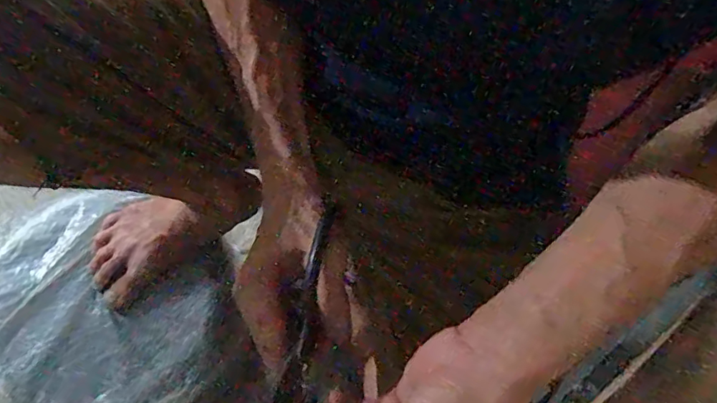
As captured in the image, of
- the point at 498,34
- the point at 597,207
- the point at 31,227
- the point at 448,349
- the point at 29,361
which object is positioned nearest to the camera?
the point at 448,349

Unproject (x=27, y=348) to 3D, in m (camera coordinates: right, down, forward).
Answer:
(-0.376, 0.168, 0.526)

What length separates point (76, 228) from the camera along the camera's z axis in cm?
58.0

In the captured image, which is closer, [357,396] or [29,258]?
[357,396]

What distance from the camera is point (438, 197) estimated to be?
389 mm

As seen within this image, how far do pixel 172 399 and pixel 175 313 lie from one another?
9.7 cm

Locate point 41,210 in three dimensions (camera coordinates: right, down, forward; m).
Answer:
(-0.393, 0.012, 0.584)

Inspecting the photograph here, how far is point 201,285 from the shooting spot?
1.881 ft

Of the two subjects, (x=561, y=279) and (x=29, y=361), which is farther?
(x=29, y=361)

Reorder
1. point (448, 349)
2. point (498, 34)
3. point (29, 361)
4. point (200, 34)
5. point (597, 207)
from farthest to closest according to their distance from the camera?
point (29, 361), point (200, 34), point (498, 34), point (597, 207), point (448, 349)

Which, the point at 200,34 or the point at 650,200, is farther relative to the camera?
the point at 200,34

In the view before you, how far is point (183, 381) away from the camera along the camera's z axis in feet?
1.807

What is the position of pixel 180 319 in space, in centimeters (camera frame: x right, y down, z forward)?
(-21.1, 14.0, 56.0)

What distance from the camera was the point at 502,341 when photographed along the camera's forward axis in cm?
27.2

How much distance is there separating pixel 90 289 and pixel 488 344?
47.9 cm

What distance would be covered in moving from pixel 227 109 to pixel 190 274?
214mm

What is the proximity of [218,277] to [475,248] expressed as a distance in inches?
13.28

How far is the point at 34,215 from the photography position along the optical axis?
0.582 meters

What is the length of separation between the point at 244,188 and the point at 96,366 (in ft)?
0.881

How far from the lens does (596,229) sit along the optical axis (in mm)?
311

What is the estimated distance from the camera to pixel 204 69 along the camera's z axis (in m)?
0.439

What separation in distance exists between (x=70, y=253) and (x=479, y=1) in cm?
52.1

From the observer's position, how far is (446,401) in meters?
0.257
